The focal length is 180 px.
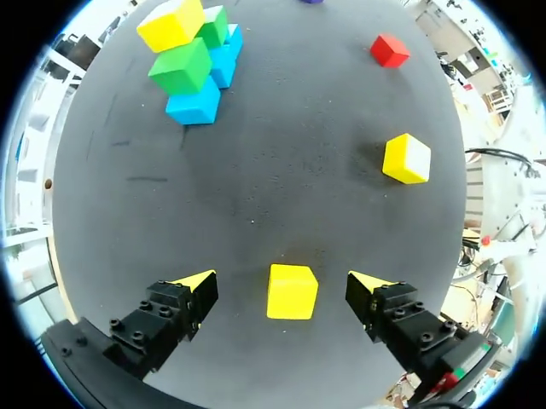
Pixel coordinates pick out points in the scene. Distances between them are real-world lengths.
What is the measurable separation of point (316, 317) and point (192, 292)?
0.369 ft

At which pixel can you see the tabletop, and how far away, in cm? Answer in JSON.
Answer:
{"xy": [281, 170], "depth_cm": 12.9}

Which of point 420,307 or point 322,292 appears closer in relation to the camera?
point 420,307

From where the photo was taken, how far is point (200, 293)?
81 millimetres

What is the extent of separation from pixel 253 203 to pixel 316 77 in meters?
0.124

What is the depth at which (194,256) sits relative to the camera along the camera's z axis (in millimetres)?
129

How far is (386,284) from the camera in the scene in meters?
0.074

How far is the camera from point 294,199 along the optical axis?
0.131 m

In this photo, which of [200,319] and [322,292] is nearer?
[200,319]

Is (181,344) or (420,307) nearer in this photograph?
(420,307)

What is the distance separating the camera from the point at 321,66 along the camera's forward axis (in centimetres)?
12.6

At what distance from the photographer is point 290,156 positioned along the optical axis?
0.423 feet

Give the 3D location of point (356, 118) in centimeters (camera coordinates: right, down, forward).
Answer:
(6.4, -7.6, 12.9)

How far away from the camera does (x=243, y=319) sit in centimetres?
13.3

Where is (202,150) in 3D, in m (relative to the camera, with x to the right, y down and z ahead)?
(-0.061, -0.045, 0.126)

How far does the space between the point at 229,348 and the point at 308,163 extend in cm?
19.0

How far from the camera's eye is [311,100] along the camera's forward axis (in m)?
0.127

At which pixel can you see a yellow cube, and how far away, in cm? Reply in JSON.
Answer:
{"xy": [292, 292], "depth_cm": 10.3}

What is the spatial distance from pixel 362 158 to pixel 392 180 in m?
0.036
